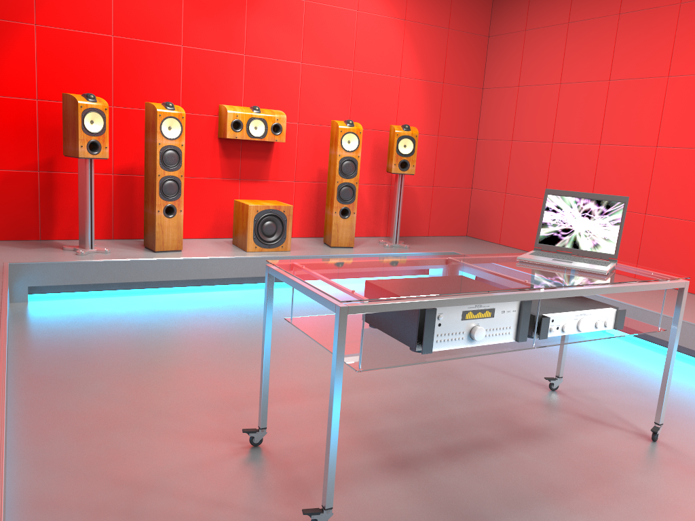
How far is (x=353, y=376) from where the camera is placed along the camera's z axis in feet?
9.60

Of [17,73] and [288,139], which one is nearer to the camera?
[17,73]

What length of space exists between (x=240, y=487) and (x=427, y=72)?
4.67m

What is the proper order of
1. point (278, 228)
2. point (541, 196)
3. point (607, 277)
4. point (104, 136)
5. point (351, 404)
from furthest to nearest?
1. point (541, 196)
2. point (278, 228)
3. point (104, 136)
4. point (351, 404)
5. point (607, 277)

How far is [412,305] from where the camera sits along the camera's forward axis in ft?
5.65

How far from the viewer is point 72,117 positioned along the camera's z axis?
3.89 meters

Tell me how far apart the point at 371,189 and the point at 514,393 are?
314 centimetres

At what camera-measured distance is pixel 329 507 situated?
5.66 ft

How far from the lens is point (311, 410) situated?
8.25 ft

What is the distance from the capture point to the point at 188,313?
3.74 meters

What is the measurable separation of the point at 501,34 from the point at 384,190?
1.89 metres

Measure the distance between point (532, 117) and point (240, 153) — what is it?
265 cm

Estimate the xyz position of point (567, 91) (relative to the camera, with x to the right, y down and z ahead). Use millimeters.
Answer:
(1874, -1445, 5137)

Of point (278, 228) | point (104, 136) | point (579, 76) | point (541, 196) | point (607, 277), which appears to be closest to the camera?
point (607, 277)

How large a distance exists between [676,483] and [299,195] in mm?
3808

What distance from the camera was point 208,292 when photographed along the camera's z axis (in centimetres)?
429

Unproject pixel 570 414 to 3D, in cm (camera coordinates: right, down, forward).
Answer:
(99, 68, 267)

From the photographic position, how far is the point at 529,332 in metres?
2.09

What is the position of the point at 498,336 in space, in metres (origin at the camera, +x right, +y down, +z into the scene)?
(0.49, 0.25, 1.97)

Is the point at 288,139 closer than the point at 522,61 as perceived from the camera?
Yes

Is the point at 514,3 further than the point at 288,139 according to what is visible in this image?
Yes

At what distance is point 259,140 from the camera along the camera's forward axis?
15.8ft

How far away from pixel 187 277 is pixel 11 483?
7.85 feet
